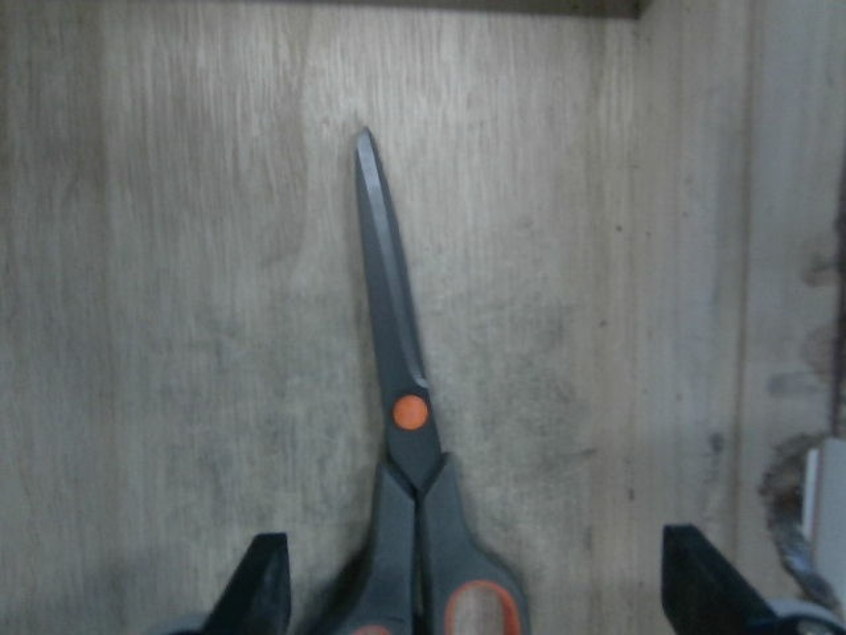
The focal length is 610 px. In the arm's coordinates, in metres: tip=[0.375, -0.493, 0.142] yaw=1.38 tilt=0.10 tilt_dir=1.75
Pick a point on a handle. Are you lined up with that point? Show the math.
Handle: pixel (456, 568)
Going straight down, the gripper lands at: (456, 502)
Error right in the image: about 0.000 m
Error up in the image: about -0.019 m
Image right, in the arm's axes = (cos(yaw), sin(yaw)) = (cos(1.38), sin(1.38)) = (0.190, 0.982)
Image up, in the arm's axes = (-sin(yaw), cos(yaw)) = (-0.982, 0.190)
Move = error right * image right + error up * image up = 0.000 * (0.190, 0.982) + (-0.019) * (-0.982, 0.190) = (0.019, -0.004) m
Target = tip + move = (0.375, -0.493) + (0.019, -0.004) = (0.394, -0.497) m
Length of the move = sqrt(0.019^2 + (-0.004)^2) = 0.019 m
Lined up (within 0.02 m)? 0.019 < 0.02, so yes
